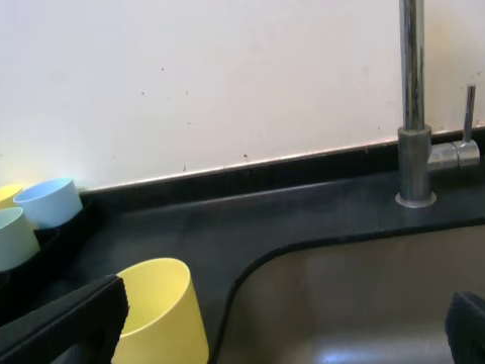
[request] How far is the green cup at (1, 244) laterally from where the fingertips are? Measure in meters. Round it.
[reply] Just about 0.34 m to the left.
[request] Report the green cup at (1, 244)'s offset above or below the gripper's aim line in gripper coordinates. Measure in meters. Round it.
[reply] In gripper coordinates, the vertical correction needed to align with the green cup at (1, 244) is 0.17 m down.
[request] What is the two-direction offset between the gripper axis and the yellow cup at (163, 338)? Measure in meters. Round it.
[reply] To center the yellow cup at (163, 338) on the tool axis, the gripper moves 0.08 m to the left and 0.11 m down.
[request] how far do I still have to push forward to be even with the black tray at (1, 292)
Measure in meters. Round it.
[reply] Looks like 0.18 m.
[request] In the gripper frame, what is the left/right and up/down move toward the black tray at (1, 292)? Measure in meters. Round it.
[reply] Aligning the claw with the black tray at (1, 292) in the gripper's own frame takes 0.31 m to the left and 0.19 m down.
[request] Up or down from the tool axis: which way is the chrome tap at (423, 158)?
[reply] For pointing at the chrome tap at (423, 158), the required vertical shift in the end effector's frame is down.
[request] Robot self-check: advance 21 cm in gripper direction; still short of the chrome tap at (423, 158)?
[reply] Yes.
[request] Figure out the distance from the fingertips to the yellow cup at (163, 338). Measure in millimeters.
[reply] Distance is 157 mm.
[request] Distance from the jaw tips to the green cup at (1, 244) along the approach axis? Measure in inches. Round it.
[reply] About 9 in, forward only.
